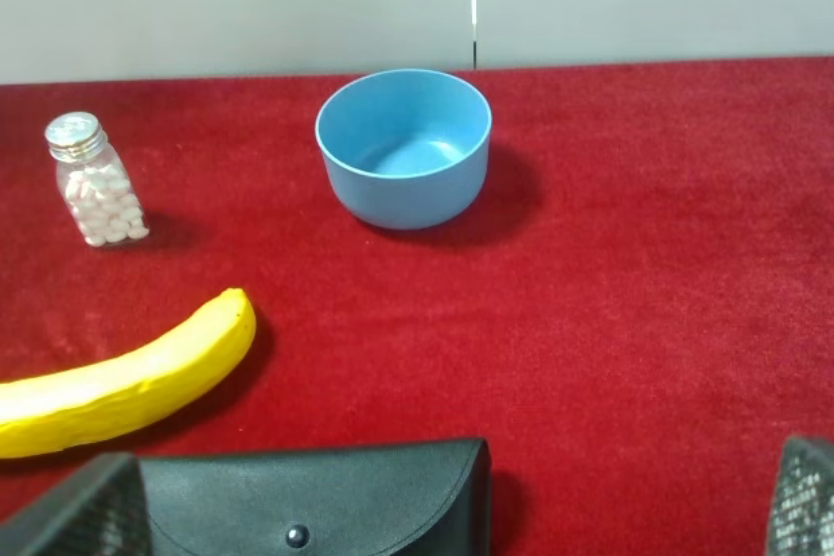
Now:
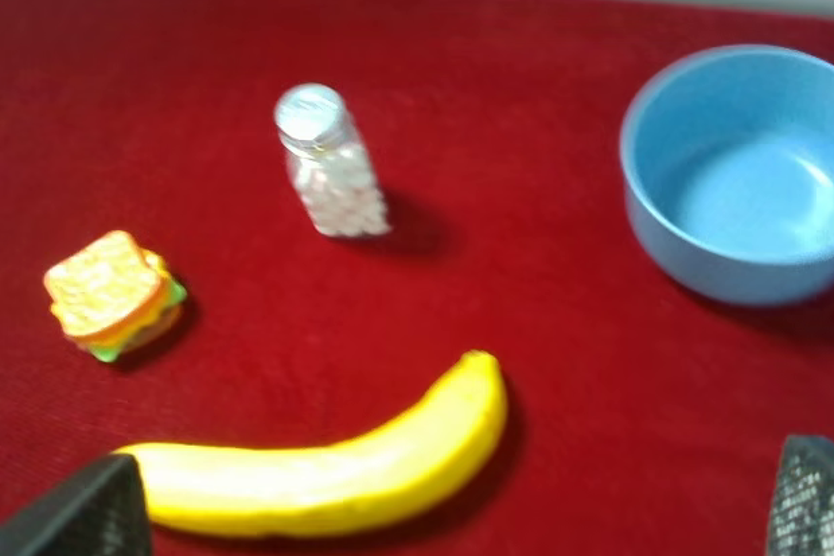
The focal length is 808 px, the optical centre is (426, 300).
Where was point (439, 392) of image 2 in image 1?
[200, 310]
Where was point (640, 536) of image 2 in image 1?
[367, 378]
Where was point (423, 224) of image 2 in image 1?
[177, 226]
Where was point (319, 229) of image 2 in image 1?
[89, 241]
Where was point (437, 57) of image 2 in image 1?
[176, 124]
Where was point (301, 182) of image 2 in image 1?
[71, 193]
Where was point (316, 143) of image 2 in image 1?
[80, 146]
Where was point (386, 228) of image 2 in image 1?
[146, 230]
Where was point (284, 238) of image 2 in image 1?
[59, 254]
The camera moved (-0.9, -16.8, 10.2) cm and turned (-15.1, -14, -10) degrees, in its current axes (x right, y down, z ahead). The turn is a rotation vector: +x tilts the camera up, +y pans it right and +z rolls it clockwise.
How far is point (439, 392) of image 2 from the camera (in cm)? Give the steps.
Same point in image 1: (200, 310)
Lens distortion: small
Without the rotation = (200, 310) rotated by (15.1, 14, 10) degrees = (419, 74)
Parallax in y = 74 - 392 = -318 px
Pixels from centre = 74 - 300 = -226 px
Depth = (focal length × move down - pixels from centre × move ahead) / parallax = (808 × (-16.8) - (-226) × 10.2) / (-318) = (-13574.4 - (-2305.2)) / (-318) = -11269.2 / (-318) = 35.4 cm
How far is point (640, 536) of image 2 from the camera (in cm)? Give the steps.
Same point in image 1: (367, 378)
Lens distortion: small
Without the rotation = (367, 378) rotated by (15.1, 14, 10) degrees = (573, 169)
Parallax in y = 169 - 536 = -367 px
Pixels from centre = 169 - 300 = -131 px
Depth = (focal length × move down - pixels from centre × move ahead) / parallax = (808 × (-16.8) - (-131) × 10.2) / (-367) = (-13574.4 - (-1336.2)) / (-367) = -12238.2 / (-367) = 33.3 cm
